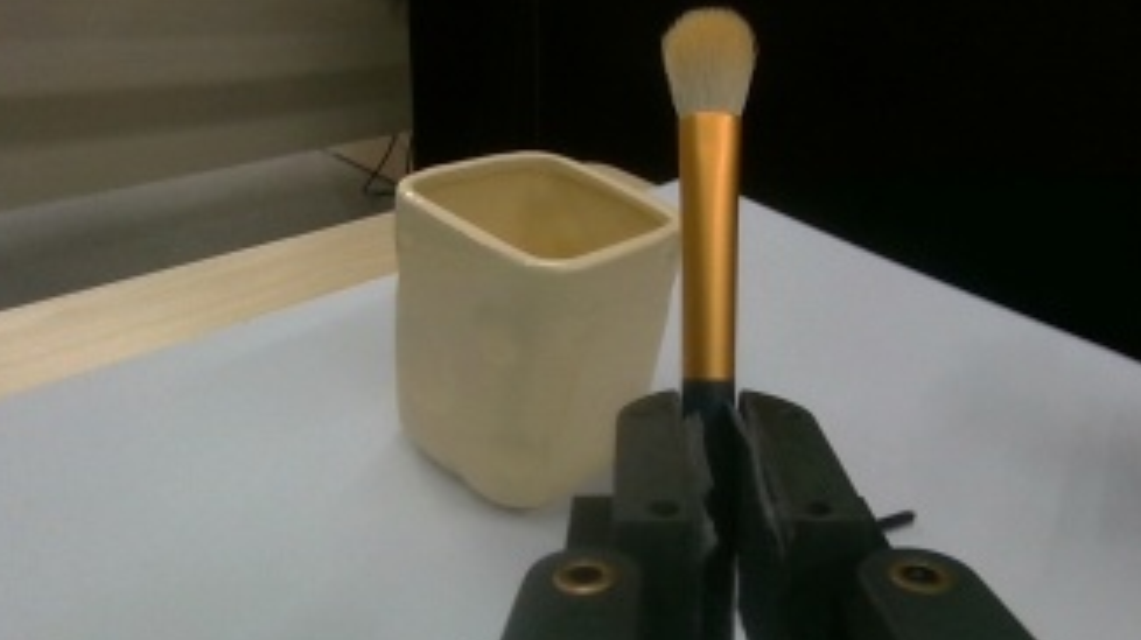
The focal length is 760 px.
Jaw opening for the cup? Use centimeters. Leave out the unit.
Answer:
9.7
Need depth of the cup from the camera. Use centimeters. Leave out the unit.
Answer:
24.0
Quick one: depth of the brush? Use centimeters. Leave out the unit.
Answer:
8.8
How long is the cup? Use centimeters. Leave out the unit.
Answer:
13.9
